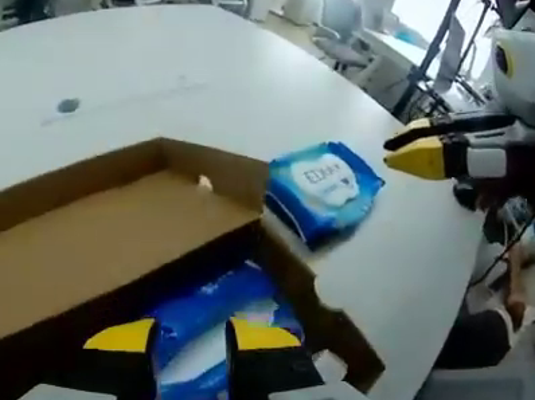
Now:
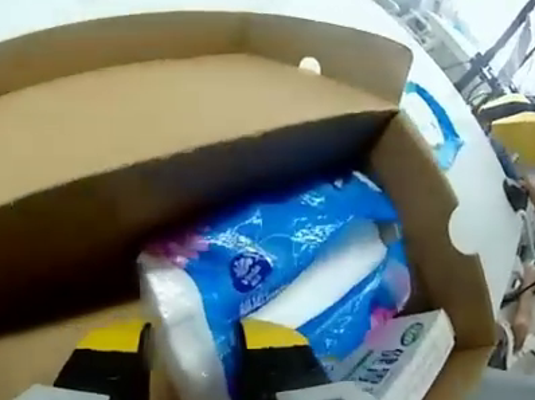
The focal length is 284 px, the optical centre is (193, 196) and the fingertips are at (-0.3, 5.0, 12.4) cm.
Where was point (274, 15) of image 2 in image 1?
[180, 141]
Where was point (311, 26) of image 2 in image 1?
[202, 152]
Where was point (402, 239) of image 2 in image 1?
[289, 302]
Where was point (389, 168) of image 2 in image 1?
[265, 256]
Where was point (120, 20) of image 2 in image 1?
[63, 171]
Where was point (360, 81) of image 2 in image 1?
[237, 197]
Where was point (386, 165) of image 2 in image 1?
[263, 254]
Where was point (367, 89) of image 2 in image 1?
[242, 203]
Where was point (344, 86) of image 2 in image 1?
[228, 202]
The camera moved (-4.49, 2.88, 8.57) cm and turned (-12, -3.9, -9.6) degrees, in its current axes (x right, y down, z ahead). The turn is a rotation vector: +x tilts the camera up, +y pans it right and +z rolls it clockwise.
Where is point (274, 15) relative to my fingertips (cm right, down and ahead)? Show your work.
Match in image 1: (180, 141)
Lens distortion: too large to triangulate
Depth by eye ≈ 18.6 cm
Right of the camera ≈ 6.5 cm
Down from the camera ≈ -14.4 cm
Offset = (right, down, depth) - fingertips = (6.5, -14.4, 18.6) - (-0.3, 5.0, 12.4) = (6.8, -19.4, 6.2) cm
Would the fingertips close on that exact spot? no
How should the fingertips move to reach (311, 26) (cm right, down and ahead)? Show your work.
Match in image 1: (202, 152)
Lens distortion: too large to triangulate
Depth by eye ≈ 16.3 cm
Right of the camera ≈ 8.4 cm
Down from the camera ≈ -12.1 cm
Offset = (right, down, depth) - fingertips = (8.4, -12.1, 16.3) - (-0.3, 5.0, 12.4) = (8.7, -17.1, 3.9) cm
Would the fingertips close on that exact spot? no
